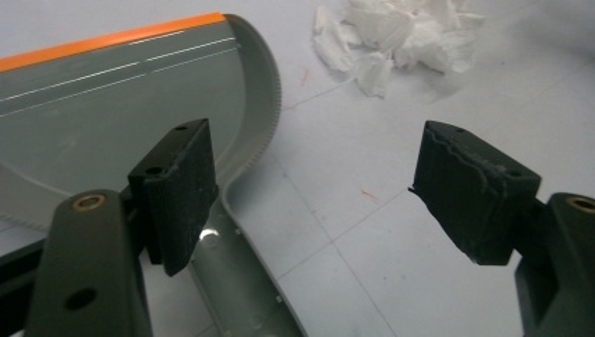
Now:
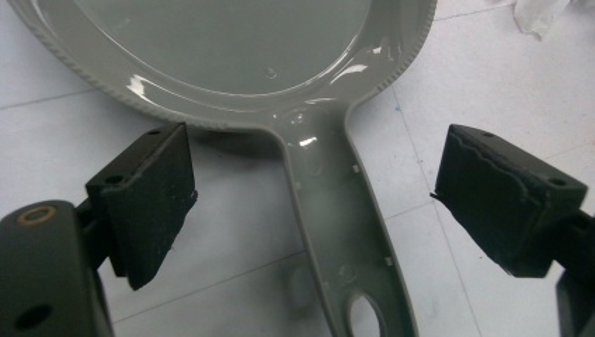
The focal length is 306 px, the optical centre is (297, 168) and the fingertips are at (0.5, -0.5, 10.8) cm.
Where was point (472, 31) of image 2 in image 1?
[330, 104]
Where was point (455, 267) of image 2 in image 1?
[365, 293]
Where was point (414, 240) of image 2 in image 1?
[324, 279]
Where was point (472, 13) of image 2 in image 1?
[327, 91]
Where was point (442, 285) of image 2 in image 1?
[358, 311]
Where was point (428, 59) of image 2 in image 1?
[301, 132]
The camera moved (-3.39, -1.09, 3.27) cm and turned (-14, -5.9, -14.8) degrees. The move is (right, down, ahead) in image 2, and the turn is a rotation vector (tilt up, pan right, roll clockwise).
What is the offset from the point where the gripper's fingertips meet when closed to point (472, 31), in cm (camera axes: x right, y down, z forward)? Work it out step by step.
Same point in image 1: (330, 104)
Lens distortion: small
With the camera's turn undone = (330, 104) rotated by (14, 5.9, 14.8) degrees = (394, 35)
Disparity in x = 394 - 472 = -78 px
Pixels from centre = 394 - 297 = 97 px
Depth = (focal length × move right - pixels from centre × move ahead) / disparity = (306 × (-3.39) - 97 × 3.27) / (-78) = (-1037.34 - 317.19) / (-78) = -1354.53 / (-78) = 17.4 cm
Right of the camera = (x - centre x) × depth / focal length = (472 - 297) × 17.4 / 306 = 10.0 cm
Down from the camera = (y - centre y) × depth / focal length = (31 - 168) × 17.4 / 306 = -7.8 cm
From the fingertips = (right, down, depth) - fingertips = (10.0, -7.8, 17.4) - (0.5, -0.5, 10.8) = (9.5, -7.3, 6.6) cm
Between the fingers? no
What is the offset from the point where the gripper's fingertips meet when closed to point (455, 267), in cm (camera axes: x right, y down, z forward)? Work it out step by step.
Same point in image 1: (365, 293)
Lens distortion: small
With the camera's turn undone = (365, 293) rotated by (14, 5.9, 14.8) degrees = (369, 231)
Disparity in x = 369 - 455 = -86 px
Pixels from centre = 369 - 297 = 72 px
Depth = (focal length × move right - pixels from centre × move ahead) / disparity = (306 × (-3.39) - 72 × 3.27) / (-86) = (-1037.34 - 235.44) / (-86) = -1272.78 / (-86) = 14.8 cm
Right of the camera = (x - centre x) × depth / focal length = (455 - 297) × 14.8 / 306 = 7.6 cm
Down from the camera = (y - centre y) × depth / focal length = (267 - 168) × 14.8 / 306 = 4.8 cm
From the fingertips = (right, down, depth) - fingertips = (7.6, 4.8, 14.8) - (0.5, -0.5, 10.8) = (7.1, 5.3, 4.0) cm
Between the fingers? no
